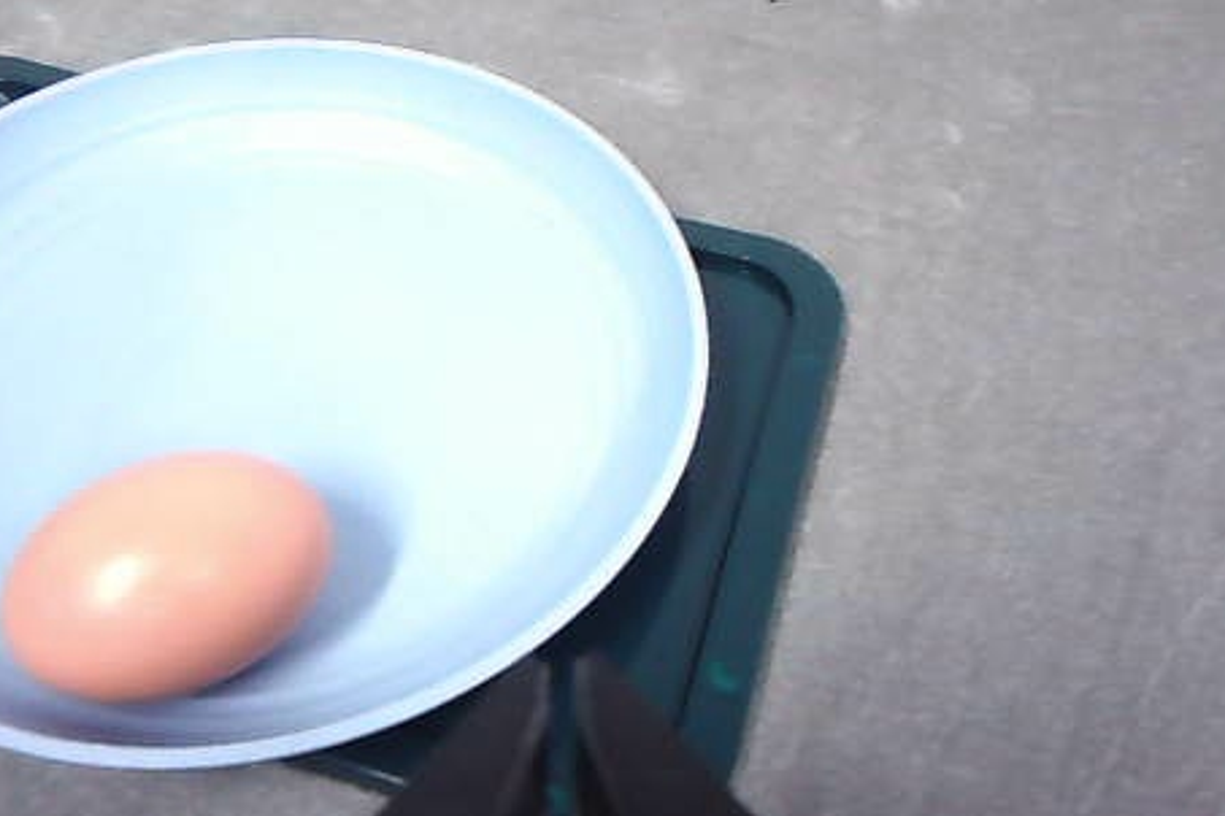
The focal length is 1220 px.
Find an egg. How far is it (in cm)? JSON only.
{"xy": [182, 566], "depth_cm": 21.0}
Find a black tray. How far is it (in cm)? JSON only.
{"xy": [680, 620], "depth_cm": 25.3}
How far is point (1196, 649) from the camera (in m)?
0.255
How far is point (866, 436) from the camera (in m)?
0.286
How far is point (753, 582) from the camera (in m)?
0.255
